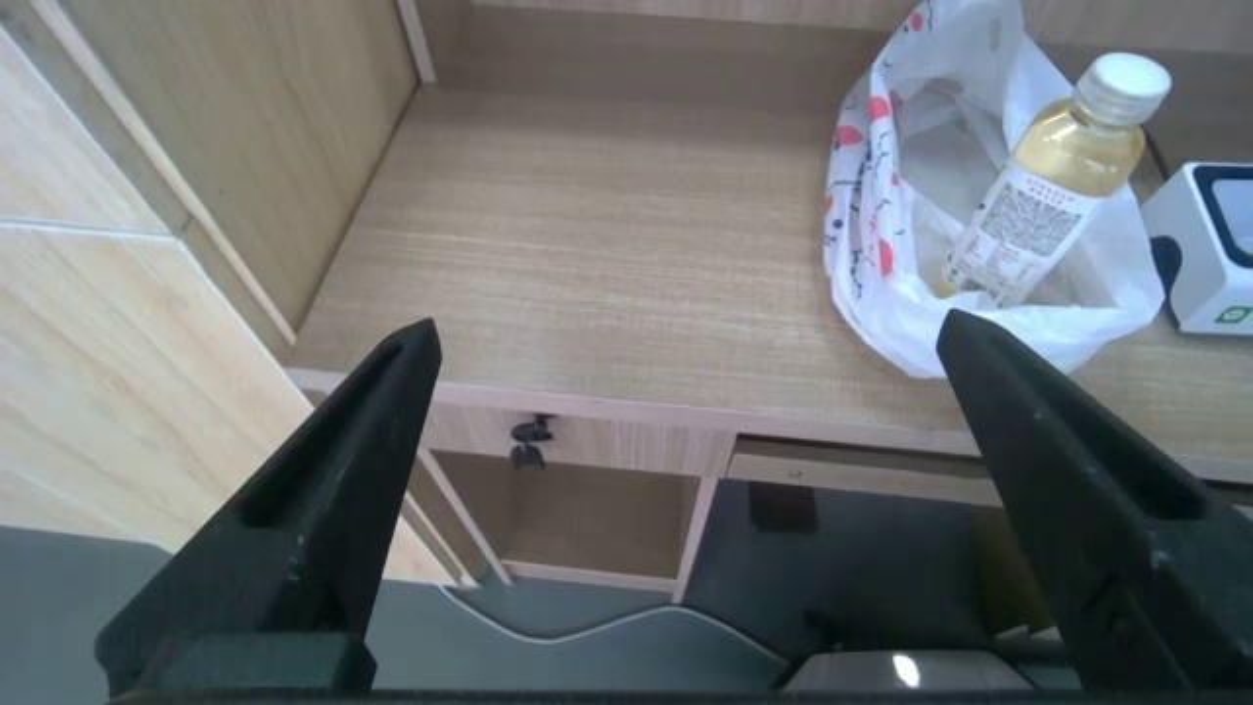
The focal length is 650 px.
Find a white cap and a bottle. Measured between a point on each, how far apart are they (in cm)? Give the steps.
White cap: at (1124, 81), depth ≈ 32.4 cm
Bottle: at (1081, 147), depth ≈ 34.7 cm
Gap across the image ≈ 2.7 cm
Depth gap = 34.7 − 32.4 = 2.3 cm
Straight-line distance = √(gap across the image² + depth gap²) = √(2.7² + 2.3²) = 3.5 cm
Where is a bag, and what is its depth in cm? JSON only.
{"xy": [954, 89], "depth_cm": 56.4}
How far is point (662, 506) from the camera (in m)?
0.96
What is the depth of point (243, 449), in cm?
58.2
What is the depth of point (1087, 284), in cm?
40.7
